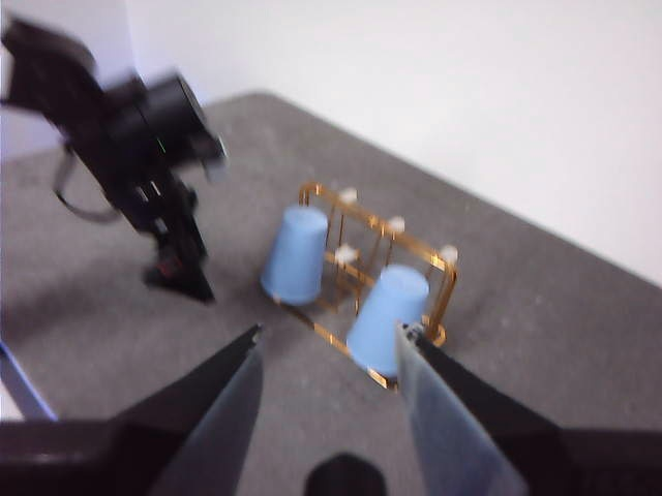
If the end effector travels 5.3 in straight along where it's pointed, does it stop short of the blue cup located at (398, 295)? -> Yes
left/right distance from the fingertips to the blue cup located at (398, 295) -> Measured left/right from the fingertips, the blue cup located at (398, 295) sits 6.2 cm right.
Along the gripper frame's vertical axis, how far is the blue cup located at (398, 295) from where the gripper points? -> The up/down move of the end effector in its own frame that lines it up with the blue cup located at (398, 295) is 15.1 cm down.
